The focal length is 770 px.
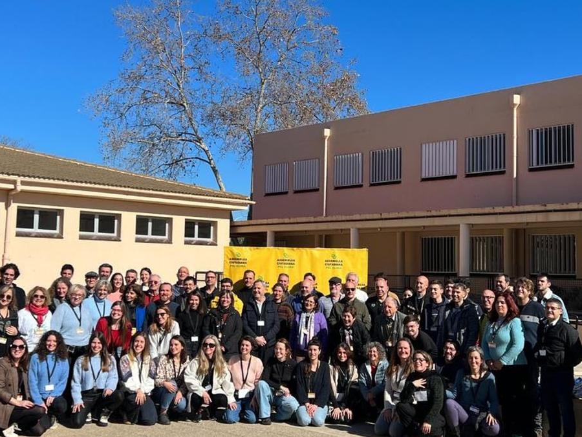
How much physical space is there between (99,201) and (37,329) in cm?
1206

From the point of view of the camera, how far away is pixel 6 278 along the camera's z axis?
9.70 metres

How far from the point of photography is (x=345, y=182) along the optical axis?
27.4 metres

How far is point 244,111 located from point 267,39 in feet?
13.0

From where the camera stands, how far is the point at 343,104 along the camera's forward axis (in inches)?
1681

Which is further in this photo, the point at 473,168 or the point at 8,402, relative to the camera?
the point at 473,168

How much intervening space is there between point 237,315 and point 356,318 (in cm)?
162

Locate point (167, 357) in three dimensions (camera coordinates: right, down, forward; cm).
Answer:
(-152, 171, 958)

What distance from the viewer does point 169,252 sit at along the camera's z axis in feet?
73.5

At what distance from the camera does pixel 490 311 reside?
28.1 feet

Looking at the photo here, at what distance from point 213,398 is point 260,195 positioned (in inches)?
853

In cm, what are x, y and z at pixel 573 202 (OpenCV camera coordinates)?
(759, -43, 2063)

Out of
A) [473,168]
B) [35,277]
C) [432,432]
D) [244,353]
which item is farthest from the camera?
[473,168]

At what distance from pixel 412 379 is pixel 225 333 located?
2761mm

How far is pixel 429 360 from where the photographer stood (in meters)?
8.56

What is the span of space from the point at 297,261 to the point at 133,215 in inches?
241

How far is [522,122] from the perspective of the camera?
22048 mm

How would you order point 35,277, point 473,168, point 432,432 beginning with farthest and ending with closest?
1. point 473,168
2. point 35,277
3. point 432,432

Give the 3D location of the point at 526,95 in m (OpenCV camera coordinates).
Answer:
(6.75, -3.52, 21.98)

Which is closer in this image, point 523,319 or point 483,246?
point 523,319

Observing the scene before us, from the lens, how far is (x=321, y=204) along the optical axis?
28095 millimetres

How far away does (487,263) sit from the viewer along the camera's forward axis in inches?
935

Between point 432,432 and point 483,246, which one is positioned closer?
point 432,432
